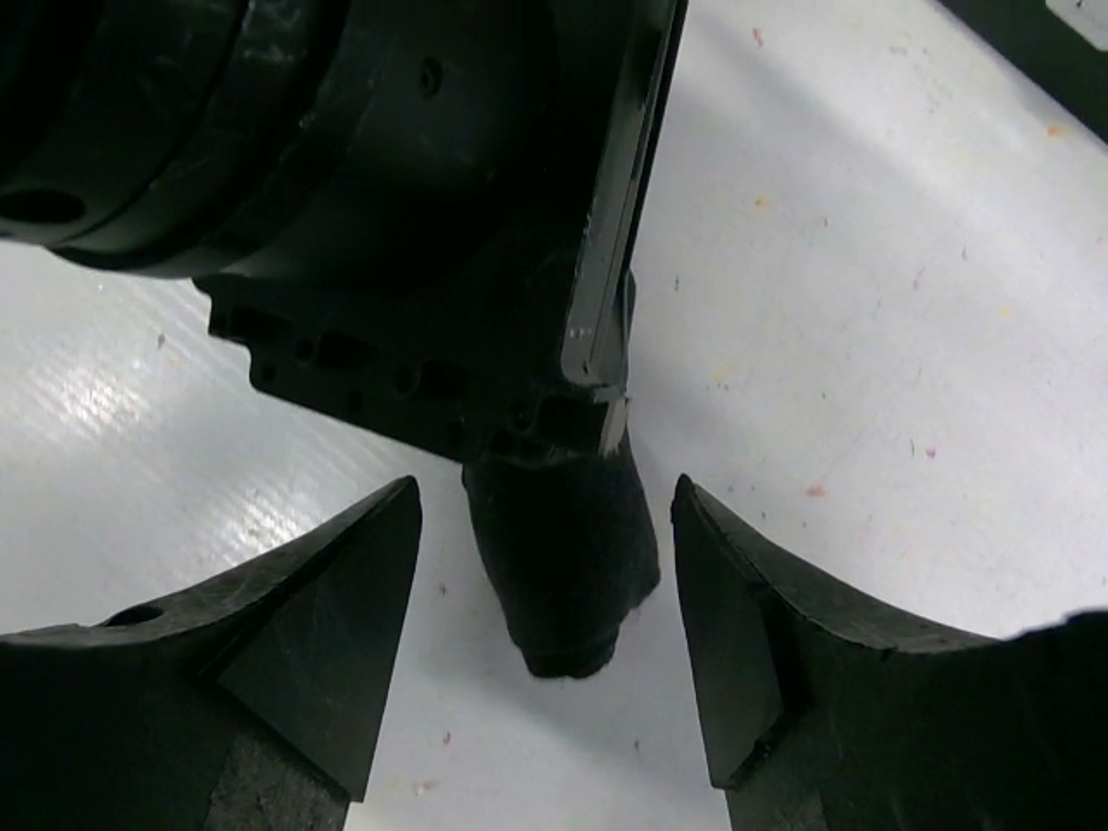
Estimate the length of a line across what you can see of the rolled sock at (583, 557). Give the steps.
Physical size ≈ 4.5 cm
Edges: (488, 579), (655, 541)
Size in pixels = √((655 − 488)² + (579 − 541)²) = 171 px
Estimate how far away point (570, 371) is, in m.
0.093
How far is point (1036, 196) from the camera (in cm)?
22.7
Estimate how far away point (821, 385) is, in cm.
21.5
